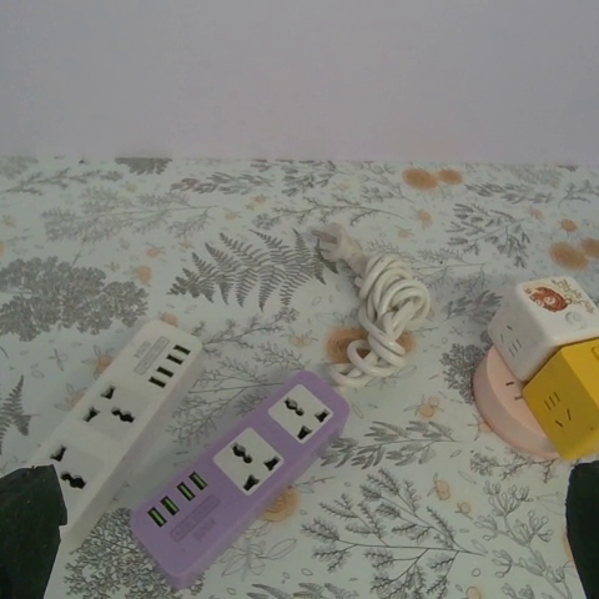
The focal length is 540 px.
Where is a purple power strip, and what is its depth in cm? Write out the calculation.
Pixel: (197, 514)
Edge pixels: (152, 556), (327, 384)
Span in the image = √((327 − 152)² + (556 − 384)²) = 245 px
True span ≈ 15.8 cm
Depth = focal length × true span ÷ span in the image = 540 × 15.8 ÷ 245 = 34.8 cm
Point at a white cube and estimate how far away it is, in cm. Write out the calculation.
Pixel: (549, 317)
Edge pixels: (497, 347), (586, 295)
Span in the image = √((586 − 497)² + (347 − 295)²) = 103 px
True span ≈ 7.5 cm
Depth = focal length × true span ÷ span in the image = 540 × 7.5 ÷ 103 = 39.3 cm
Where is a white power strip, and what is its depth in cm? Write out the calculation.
Pixel: (94, 448)
Edge pixels: (77, 402), (145, 452)
Span in the image = √((145 − 77)² + (452 − 402)²) = 84 px
True span ≈ 5.5 cm
Depth = focal length × true span ÷ span in the image = 540 × 5.5 ÷ 84 = 35.4 cm
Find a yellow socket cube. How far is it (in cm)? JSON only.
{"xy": [597, 396], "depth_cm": 34.4}
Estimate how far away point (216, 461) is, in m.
0.342
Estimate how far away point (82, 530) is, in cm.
32.2
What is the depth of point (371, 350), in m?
0.435
